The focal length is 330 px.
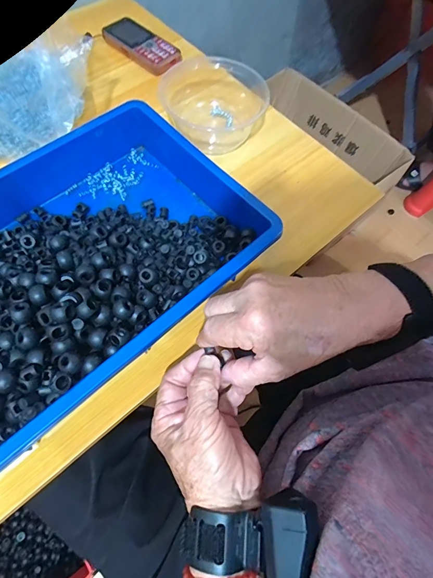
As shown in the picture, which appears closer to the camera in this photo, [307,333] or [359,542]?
[359,542]

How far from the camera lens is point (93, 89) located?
0.497 m

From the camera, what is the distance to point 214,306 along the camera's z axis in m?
0.277

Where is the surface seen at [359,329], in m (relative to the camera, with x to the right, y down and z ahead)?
(0.110, 0.031, 0.254)

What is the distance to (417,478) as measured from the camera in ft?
0.722

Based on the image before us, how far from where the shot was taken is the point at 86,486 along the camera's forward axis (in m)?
0.340

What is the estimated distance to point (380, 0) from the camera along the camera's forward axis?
1.190 metres

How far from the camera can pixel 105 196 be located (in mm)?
403

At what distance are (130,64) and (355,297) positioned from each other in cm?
49.6

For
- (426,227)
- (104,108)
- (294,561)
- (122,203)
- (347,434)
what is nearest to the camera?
(294,561)

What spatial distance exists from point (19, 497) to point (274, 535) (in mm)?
220

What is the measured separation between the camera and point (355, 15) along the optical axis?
131.0 centimetres

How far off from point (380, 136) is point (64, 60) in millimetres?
828

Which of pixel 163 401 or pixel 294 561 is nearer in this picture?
pixel 294 561

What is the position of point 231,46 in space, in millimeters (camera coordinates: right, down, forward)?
(40, -633, 864)

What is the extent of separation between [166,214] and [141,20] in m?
0.430

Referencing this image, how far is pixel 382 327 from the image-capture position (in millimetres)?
255

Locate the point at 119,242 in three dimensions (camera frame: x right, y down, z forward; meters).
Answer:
(-0.097, -0.047, 0.334)

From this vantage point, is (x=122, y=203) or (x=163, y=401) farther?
(x=122, y=203)

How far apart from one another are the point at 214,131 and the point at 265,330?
345mm

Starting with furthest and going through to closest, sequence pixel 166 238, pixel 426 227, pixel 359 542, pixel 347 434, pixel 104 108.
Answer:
1. pixel 426 227
2. pixel 104 108
3. pixel 166 238
4. pixel 347 434
5. pixel 359 542

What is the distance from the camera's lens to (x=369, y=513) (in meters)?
0.194

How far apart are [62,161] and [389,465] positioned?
17.89 inches
